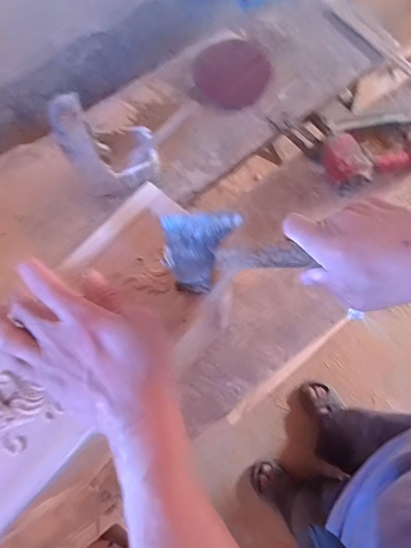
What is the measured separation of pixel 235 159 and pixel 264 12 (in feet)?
1.246

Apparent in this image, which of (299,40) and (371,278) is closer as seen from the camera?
(371,278)

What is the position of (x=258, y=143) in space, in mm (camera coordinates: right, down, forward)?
(109, -269, 806)

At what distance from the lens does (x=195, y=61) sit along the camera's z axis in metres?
0.872

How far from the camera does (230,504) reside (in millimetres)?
1261

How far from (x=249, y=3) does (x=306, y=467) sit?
1.324m

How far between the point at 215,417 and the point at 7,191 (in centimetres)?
59.1

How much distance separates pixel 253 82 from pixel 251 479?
3.714 feet

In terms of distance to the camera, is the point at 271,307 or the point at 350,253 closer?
the point at 350,253

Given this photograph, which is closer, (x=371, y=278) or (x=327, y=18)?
(x=371, y=278)

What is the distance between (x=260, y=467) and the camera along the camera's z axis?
4.117 ft

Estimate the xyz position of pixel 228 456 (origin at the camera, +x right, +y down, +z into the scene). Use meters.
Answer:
(0.074, 0.597, 1.312)

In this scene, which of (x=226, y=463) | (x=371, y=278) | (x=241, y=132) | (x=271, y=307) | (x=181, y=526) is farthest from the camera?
(x=226, y=463)

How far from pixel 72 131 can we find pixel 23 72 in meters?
0.362

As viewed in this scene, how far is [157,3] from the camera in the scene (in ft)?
2.915

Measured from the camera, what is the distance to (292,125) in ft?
2.708

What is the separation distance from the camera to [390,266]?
0.962 feet

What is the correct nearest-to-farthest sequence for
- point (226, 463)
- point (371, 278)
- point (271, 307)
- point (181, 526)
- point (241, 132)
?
1. point (181, 526)
2. point (371, 278)
3. point (271, 307)
4. point (241, 132)
5. point (226, 463)

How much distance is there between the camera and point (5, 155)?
32.75 inches

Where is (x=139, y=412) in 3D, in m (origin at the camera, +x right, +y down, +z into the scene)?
(-0.049, 0.101, 0.293)

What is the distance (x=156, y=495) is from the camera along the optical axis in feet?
0.844

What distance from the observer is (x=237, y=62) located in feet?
2.822

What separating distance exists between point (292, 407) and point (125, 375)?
44.56 inches
